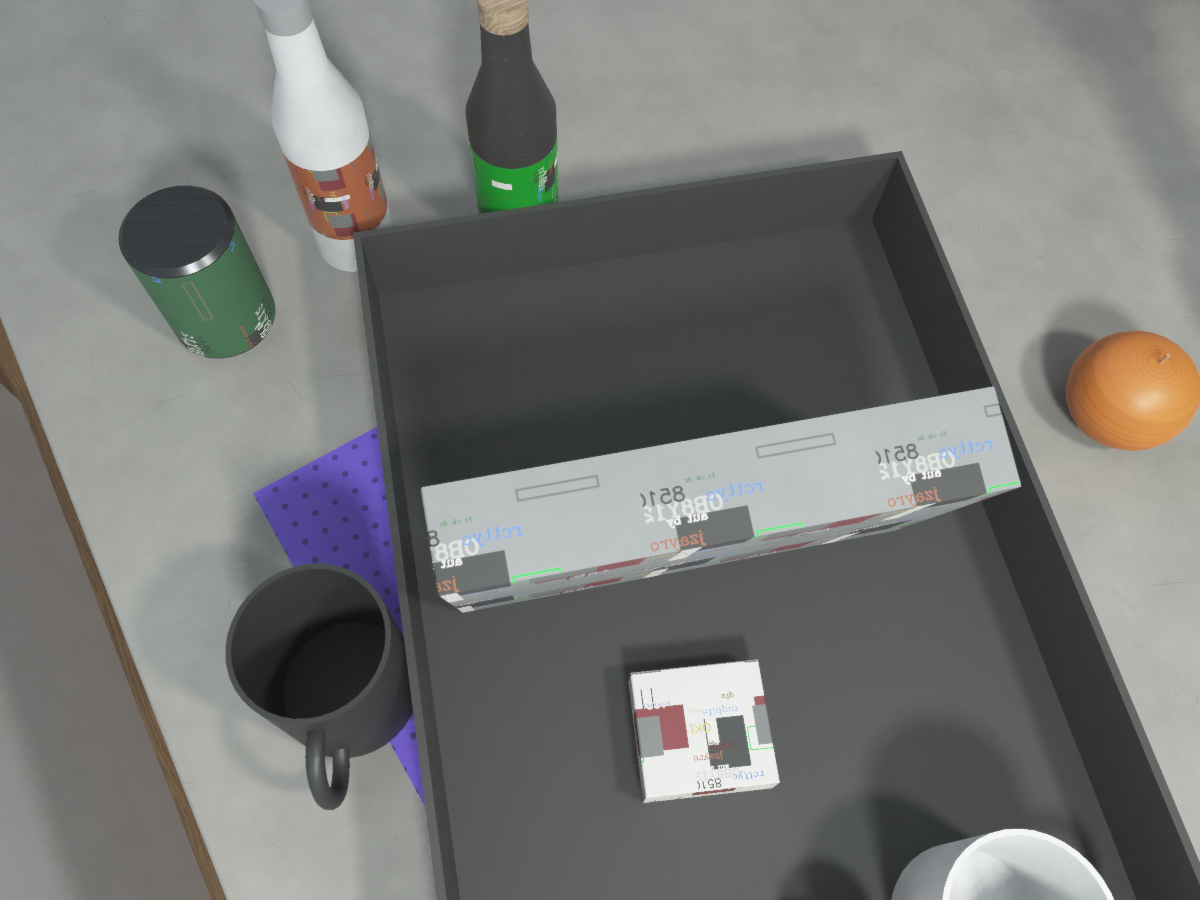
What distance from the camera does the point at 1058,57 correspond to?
89.7 cm

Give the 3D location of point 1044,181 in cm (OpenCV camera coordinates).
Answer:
(36.3, -21.9, 83.8)

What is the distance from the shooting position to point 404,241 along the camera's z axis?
72.1cm

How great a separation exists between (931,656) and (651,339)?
295mm

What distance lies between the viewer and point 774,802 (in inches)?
24.57

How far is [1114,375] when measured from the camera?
0.682m

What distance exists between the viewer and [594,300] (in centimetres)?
77.5

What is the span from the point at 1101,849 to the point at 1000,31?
679 millimetres

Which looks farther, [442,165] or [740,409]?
[442,165]

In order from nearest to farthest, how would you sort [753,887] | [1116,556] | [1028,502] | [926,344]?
[753,887], [1028,502], [1116,556], [926,344]

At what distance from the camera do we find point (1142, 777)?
57.7 centimetres

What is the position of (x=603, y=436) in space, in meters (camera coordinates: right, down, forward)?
(0.002, -0.010, 0.727)

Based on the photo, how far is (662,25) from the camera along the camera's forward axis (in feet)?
2.961

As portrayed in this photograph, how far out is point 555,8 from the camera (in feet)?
2.980

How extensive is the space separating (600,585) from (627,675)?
0.196 ft

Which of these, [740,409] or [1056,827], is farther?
[740,409]

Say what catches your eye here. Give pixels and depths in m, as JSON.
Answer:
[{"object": "mug", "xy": [320, 667], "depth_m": 0.651}]

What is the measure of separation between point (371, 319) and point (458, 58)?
322 millimetres
